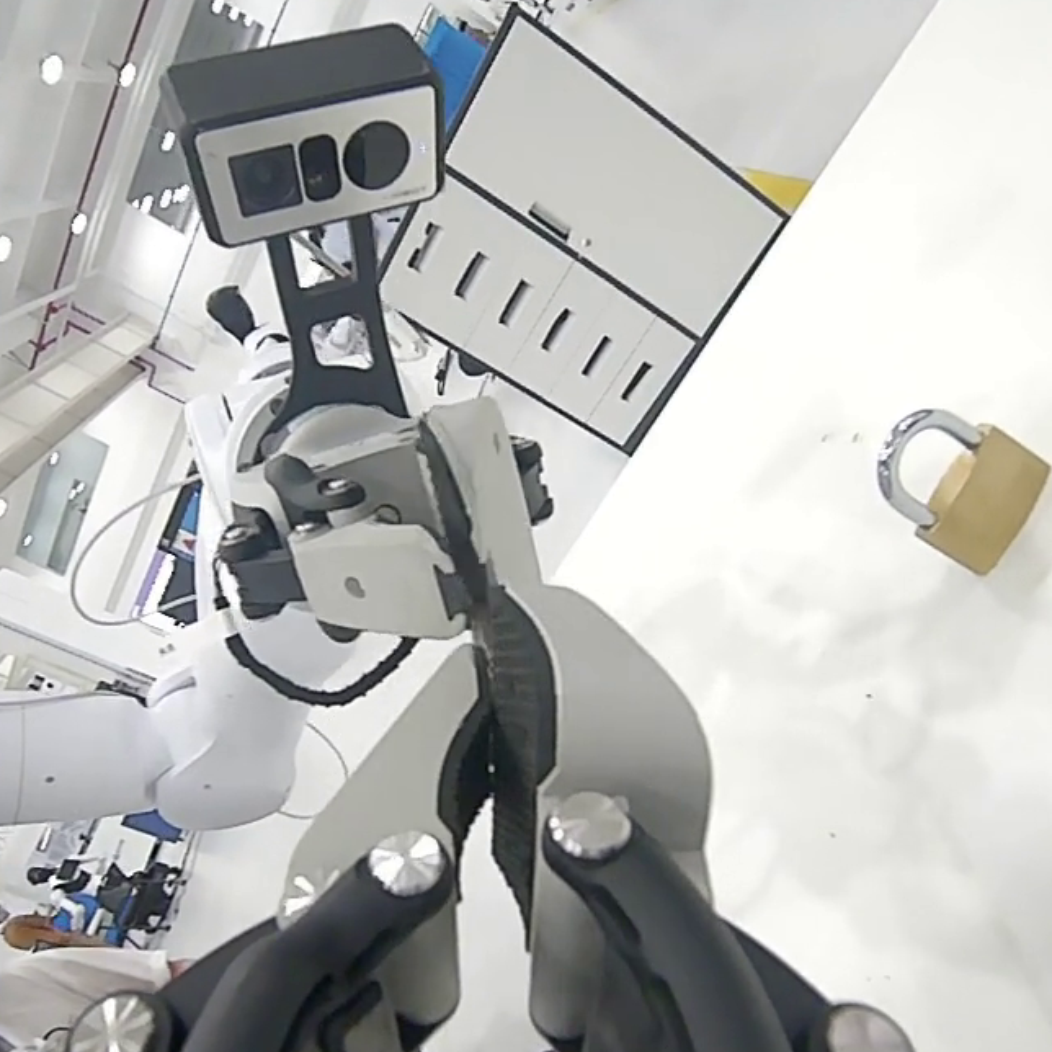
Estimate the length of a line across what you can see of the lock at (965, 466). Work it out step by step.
True size ≈ 4.4 cm
Edges: (918, 537), (993, 425)
Size in pixels = √((993 − 918)² + (537 − 425)²) = 135 px
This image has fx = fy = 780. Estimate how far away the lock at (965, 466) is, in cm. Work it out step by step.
Depth = focal length × true size / size in pixels = 780 × 4.4 / 135 = 25.4 cm
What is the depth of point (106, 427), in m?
5.773
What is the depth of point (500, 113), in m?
1.753
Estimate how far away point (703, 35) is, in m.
3.267
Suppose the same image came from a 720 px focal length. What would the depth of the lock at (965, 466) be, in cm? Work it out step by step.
Depth = focal length × true size / size in pixels = 720 × 4.4 / 135 = 23.5 cm
